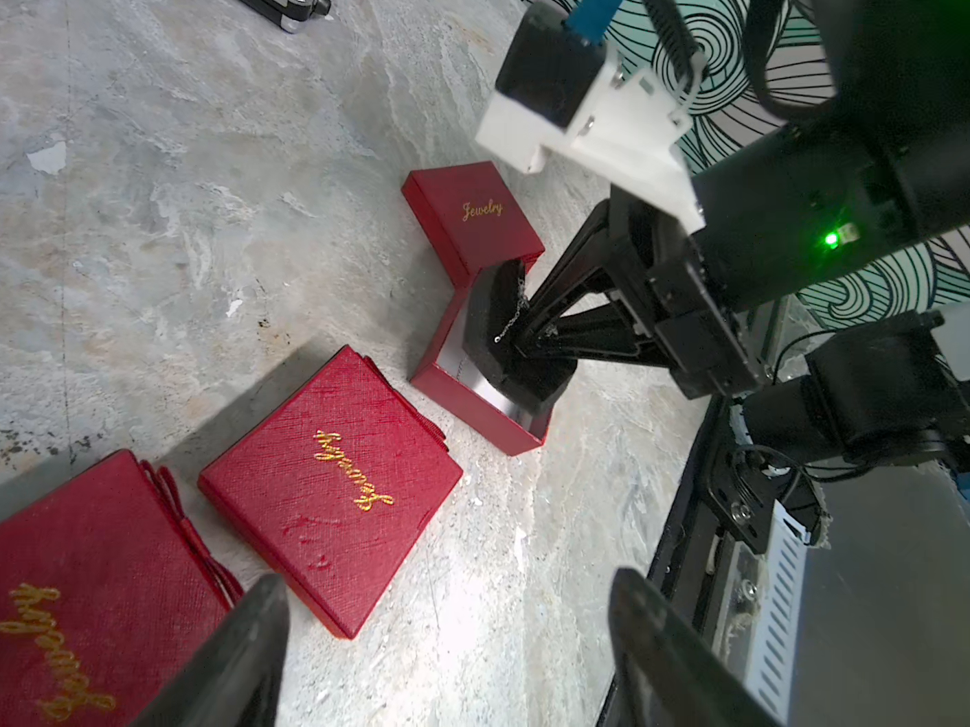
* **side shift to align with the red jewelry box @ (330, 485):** 5.0 centimeters to the left
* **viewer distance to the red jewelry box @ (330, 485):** 19.8 centimeters
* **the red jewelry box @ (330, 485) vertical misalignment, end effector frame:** 5.9 centimeters down
